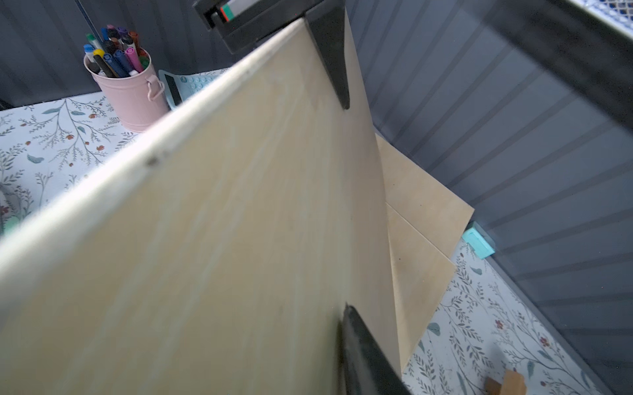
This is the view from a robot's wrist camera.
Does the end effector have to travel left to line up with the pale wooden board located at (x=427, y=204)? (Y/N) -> N
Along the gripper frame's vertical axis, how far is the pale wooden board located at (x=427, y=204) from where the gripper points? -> The gripper should go 13.4 cm down.
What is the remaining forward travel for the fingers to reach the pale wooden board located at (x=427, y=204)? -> Around 33.7 cm forward.
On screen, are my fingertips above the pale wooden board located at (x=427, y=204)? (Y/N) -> N.
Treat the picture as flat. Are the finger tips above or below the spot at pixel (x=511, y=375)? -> The finger tips appear above the spot at pixel (x=511, y=375) in the picture.
